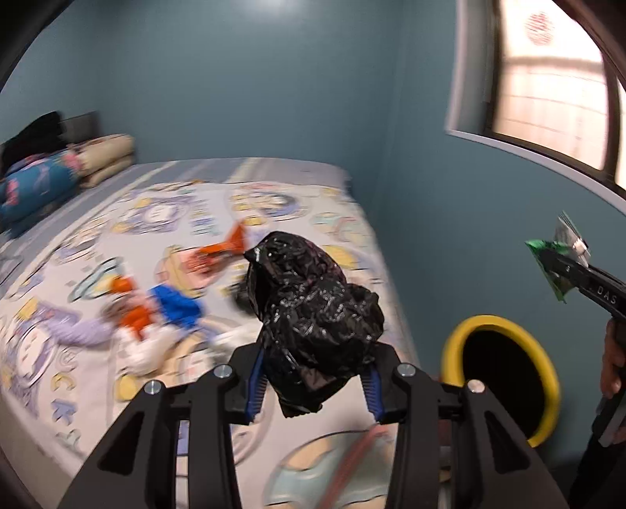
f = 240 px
Which is nearer to the camera, would you say: the bin seen at (505,325) or the crumpled black plastic bag seen at (313,309)? Tell me briefly.
The crumpled black plastic bag is the nearer one.
Distance of the spot at (295,156) from camera < 70 centimeters? (yes/no)
no
depth from camera for the spot at (404,266)
(in centimeters) Tell me briefly.
116.4 centimeters.
